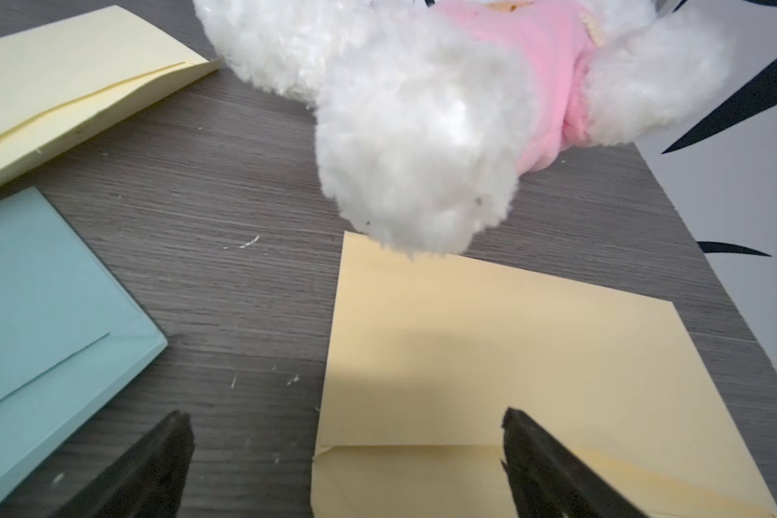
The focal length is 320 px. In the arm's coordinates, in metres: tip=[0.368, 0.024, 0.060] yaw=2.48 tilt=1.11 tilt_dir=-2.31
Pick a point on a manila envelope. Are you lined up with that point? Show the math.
Manila envelope: at (508, 350)
Where the gripper would land if lowered vertically: (338, 444)
Offset right in the image ≈ 0.084 m
Offset up in the image ≈ 0.040 m
Image right, in the arm's axes = (cos(yaw), sin(yaw)) = (cos(2.48), sin(2.48)) = (-0.789, 0.614)
Image up, in the arm's axes = (-sin(yaw), cos(yaw)) = (-0.614, -0.789)
Move = offset right · image right + offset up · image up = 0.084 · (-0.789, 0.614) + 0.040 · (-0.614, -0.789) = (-0.091, 0.020) m
Goal = tip + move = (0.368, 0.024) + (-0.091, 0.020) = (0.277, 0.044) m
Distance to move = √((-0.091)² + 0.020²) = 0.093 m
Lined up (within 0.02 m)? 0.093 ≥ 0.02, so no
